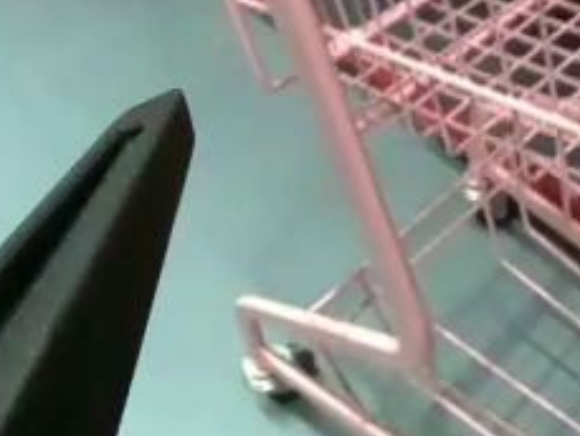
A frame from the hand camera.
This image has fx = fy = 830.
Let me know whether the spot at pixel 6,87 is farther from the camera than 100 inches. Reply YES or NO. NO
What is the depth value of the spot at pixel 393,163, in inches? The estimated depth of the spot at pixel 393,163 from the camera is 48.3 inches.
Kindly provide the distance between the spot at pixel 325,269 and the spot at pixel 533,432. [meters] The segment joining the spot at pixel 325,269 and the spot at pixel 533,432 has a length of 0.372 meters.
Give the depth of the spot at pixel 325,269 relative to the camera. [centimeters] In this image, the depth of the spot at pixel 325,269 is roughly 115.5 centimeters.
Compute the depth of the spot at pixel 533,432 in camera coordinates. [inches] The spot at pixel 533,432 sits 35.7 inches from the camera.
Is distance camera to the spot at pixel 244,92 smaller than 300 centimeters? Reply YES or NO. YES
